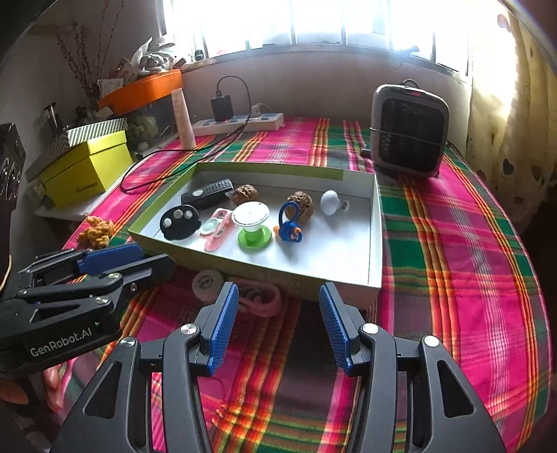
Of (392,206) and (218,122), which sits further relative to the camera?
(218,122)

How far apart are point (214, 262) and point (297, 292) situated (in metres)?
0.067

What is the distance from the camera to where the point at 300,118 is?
517 millimetres

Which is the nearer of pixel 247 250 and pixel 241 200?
pixel 247 250

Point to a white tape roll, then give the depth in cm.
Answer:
[208,283], 16.1 cm

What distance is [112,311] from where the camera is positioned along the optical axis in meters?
0.065

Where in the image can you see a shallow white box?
[374,223]

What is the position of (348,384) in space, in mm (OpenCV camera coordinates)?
(48, 100, 111)

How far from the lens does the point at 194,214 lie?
224 mm

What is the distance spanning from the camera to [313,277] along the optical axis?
135mm

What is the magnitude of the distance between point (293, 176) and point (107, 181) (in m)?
0.425

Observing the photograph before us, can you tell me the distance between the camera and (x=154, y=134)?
1.669ft

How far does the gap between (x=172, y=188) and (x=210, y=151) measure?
19.1 centimetres

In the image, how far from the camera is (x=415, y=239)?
0.625 ft

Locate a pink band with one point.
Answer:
(259, 296)

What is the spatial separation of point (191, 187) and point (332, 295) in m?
0.252

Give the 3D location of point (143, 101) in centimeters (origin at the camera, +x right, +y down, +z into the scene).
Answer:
(-35.8, -35.7, 41.3)

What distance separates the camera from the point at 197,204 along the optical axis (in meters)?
0.242

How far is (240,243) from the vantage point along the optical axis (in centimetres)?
20.6

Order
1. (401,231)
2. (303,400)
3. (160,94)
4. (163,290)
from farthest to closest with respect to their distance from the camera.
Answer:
(160,94), (401,231), (163,290), (303,400)
